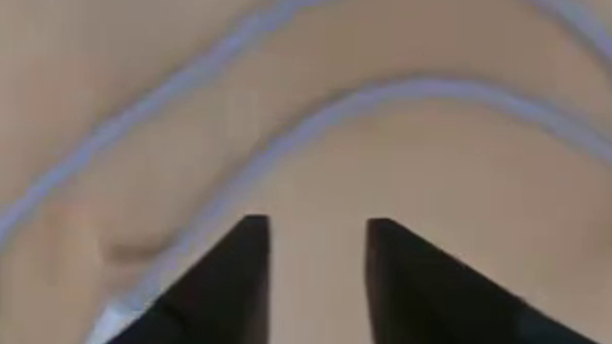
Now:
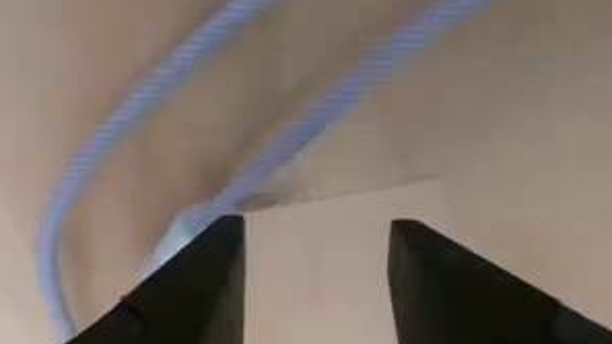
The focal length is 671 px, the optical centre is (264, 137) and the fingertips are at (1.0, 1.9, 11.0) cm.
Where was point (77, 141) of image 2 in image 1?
[7, 197]
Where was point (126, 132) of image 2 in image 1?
[55, 191]
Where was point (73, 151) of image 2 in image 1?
[3, 205]
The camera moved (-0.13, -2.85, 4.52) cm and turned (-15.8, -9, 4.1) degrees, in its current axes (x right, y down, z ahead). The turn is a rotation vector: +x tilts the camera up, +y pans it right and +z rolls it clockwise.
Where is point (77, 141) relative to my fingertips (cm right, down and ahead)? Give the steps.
Match in image 1: (7, 197)
Lens distortion: small
Corrected for the turn = (7, 197) rotated by (15.8, 9, -4.1) degrees = (119, 26)
Parallax in y = 26 - 141 = -115 px
Pixels from centre = 26 - 137 = -111 px
Depth = (focal length × move down - pixels from centre × move ahead) / parallax = (671 × (-2.85) - (-111) × 4.52) / (-115) = (-1912.35 - (-501.72)) / (-115) = -1410.63 / (-115) = 12.3 cm
Right of the camera = (x - centre x) × depth / focal length = (77 - 264) × 12.3 / 671 = -3.4 cm
Down from the camera = (y - centre y) × depth / focal length = (141 - 137) × 12.3 / 671 = 0.1 cm
Offset = (right, down, depth) - fingertips = (-3.4, 0.1, 12.3) - (1.0, 1.9, 11.0) = (-4.4, -1.8, 1.3) cm
If I closed now, would that point be between the fingertips? no
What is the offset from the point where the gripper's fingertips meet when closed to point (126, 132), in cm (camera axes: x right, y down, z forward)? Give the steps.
Match in image 1: (55, 191)
Lens distortion: small
Corrected for the turn = (55, 191) rotated by (15.8, 9, -4.1) degrees = (162, 16)
Parallax in y = 16 - 132 = -116 px
Pixels from centre = 16 - 137 = -121 px
Depth = (focal length × move down - pixels from centre × move ahead) / parallax = (671 × (-2.85) - (-121) × 4.52) / (-116) = (-1912.35 - (-546.92)) / (-116) = -1365.43 / (-116) = 11.8 cm
Right of the camera = (x - centre x) × depth / focal length = (126 - 264) × 11.8 / 671 = -2.4 cm
Down from the camera = (y - centre y) × depth / focal length = (132 - 137) × 11.8 / 671 = -0.1 cm
Offset = (right, down, depth) - fingertips = (-2.4, -0.1, 11.8) - (1.0, 1.9, 11.0) = (-3.4, -2.0, 0.8) cm
If I closed now, would that point be between the fingertips? maybe
